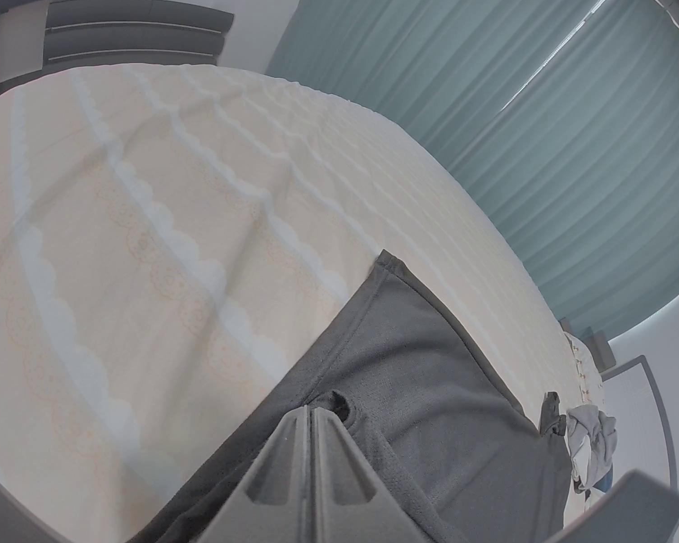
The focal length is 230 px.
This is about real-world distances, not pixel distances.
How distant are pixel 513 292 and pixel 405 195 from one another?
15.79 inches

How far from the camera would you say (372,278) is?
198mm

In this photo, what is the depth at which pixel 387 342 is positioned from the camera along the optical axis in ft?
0.52

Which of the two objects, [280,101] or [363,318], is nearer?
[363,318]

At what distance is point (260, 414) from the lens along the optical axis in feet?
0.31

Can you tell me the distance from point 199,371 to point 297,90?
0.61m

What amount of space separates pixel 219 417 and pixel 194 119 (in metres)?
0.28

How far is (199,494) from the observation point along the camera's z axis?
0.06m

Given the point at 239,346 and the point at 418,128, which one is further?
the point at 418,128

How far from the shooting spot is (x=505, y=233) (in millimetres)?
1321

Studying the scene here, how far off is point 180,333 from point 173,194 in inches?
4.01

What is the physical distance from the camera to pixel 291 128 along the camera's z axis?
31.2 cm

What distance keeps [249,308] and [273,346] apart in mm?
26

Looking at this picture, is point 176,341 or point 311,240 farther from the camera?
point 311,240

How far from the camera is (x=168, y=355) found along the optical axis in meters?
0.08

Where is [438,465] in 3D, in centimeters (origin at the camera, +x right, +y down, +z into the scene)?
(7.2, 12.9, 12.4)

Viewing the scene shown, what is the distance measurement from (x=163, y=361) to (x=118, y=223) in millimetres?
88

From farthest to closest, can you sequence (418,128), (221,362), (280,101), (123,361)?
1. (418,128)
2. (280,101)
3. (221,362)
4. (123,361)

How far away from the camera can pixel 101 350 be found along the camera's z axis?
6.6 centimetres

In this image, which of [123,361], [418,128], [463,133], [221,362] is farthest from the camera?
[418,128]

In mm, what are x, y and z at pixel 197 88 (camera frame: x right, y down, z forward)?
(-182, -258, 238)

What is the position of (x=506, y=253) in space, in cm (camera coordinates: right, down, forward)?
(63.3, -7.7, 80.1)

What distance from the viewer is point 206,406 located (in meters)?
0.08
